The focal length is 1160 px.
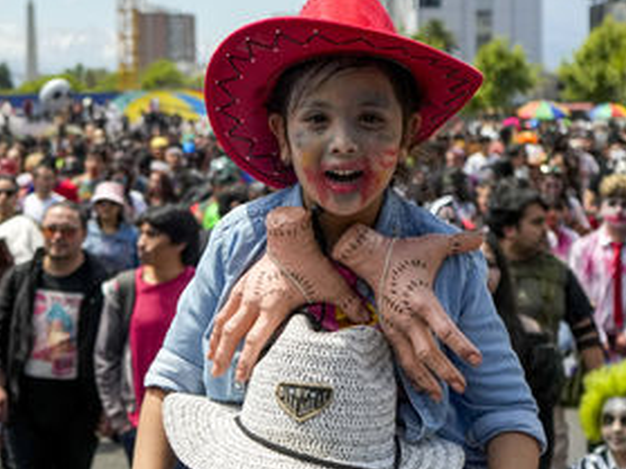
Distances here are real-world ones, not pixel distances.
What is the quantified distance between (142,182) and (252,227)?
13.3 m

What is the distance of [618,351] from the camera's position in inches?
294

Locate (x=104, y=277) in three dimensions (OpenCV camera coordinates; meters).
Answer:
(-1.14, 0.23, 6.26)

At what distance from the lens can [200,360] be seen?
6.90 feet

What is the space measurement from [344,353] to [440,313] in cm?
18

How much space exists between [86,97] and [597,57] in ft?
110

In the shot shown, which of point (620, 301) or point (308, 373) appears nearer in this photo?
point (308, 373)

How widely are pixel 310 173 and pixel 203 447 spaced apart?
0.50m

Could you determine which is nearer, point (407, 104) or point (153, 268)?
point (407, 104)

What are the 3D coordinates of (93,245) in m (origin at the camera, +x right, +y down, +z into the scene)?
(-1.45, 0.07, 7.55)

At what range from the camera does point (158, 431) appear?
206 centimetres

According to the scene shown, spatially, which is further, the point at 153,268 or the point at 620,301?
the point at 620,301

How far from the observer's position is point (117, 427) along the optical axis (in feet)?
19.6

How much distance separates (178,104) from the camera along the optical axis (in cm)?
4483

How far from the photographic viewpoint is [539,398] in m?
4.67

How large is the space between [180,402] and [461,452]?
1.55ft

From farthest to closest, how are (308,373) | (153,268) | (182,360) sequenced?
1. (153,268)
2. (182,360)
3. (308,373)

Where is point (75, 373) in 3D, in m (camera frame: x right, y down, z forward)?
(-1.25, 0.73, 5.98)

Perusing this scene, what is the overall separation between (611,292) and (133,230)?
3208mm

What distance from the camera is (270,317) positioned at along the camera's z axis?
190 centimetres

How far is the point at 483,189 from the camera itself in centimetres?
922

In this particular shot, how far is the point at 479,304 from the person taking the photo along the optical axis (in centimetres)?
203

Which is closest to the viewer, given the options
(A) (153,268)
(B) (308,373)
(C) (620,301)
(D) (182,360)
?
(B) (308,373)
